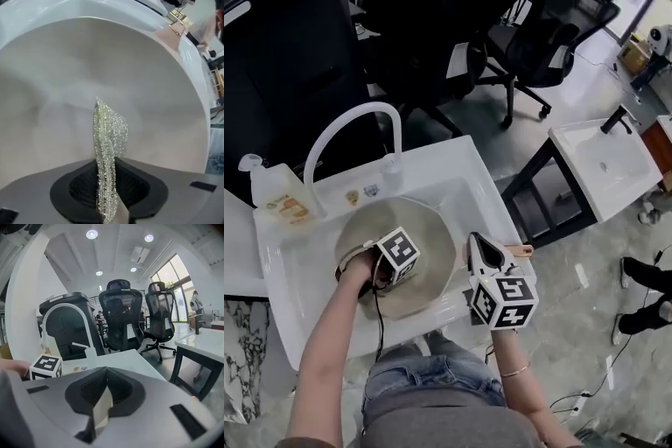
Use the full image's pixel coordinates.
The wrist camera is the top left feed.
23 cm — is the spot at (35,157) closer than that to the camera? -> Yes.
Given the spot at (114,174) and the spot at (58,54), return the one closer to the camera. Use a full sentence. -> Of the spot at (114,174) and the spot at (58,54), the lower depth value goes to the spot at (114,174).
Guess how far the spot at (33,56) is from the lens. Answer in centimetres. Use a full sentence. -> Relative to the camera, the spot at (33,56) sits at a depth of 9.3 cm.
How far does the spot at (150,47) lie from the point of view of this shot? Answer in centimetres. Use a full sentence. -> Judging by eye, the spot at (150,47) is 11.4 cm from the camera.
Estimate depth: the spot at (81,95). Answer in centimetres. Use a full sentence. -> The camera is separated from the spot at (81,95) by 15.2 cm.
